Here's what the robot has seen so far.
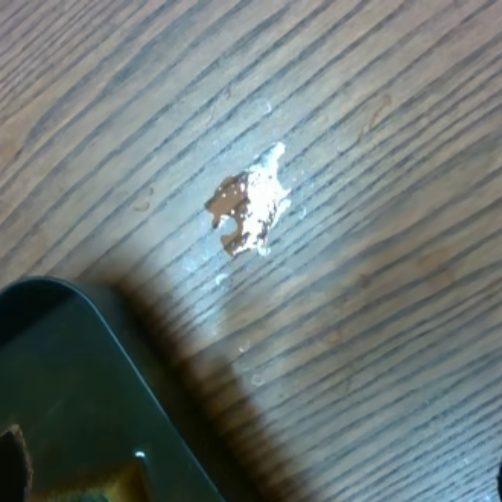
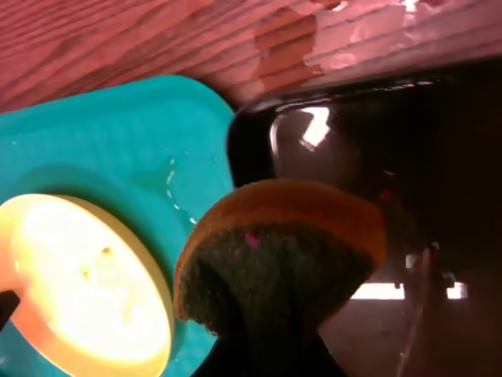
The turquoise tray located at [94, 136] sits 206 millimetres from the gripper's fingertips.
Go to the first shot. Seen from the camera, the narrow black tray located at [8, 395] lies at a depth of 221 millimetres.
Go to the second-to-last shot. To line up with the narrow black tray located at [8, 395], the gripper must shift left.
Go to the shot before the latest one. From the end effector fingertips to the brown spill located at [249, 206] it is 122 millimetres.
